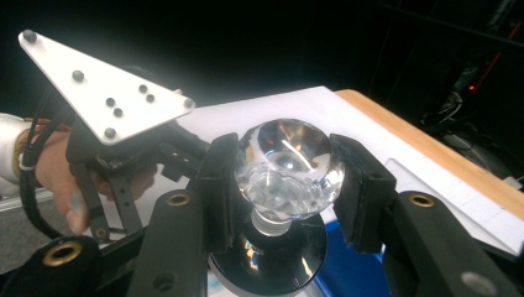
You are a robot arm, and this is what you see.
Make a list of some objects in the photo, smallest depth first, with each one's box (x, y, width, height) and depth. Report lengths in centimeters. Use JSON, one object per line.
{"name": "black round base", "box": [209, 214, 117, 82], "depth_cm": 11.6}
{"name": "white triangular marker plate", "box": [19, 33, 175, 113], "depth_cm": 15.2}
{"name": "blue plastic object", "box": [314, 222, 77, 75], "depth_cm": 26.1}
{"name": "white paper sheet", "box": [137, 87, 387, 168], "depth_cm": 34.7}

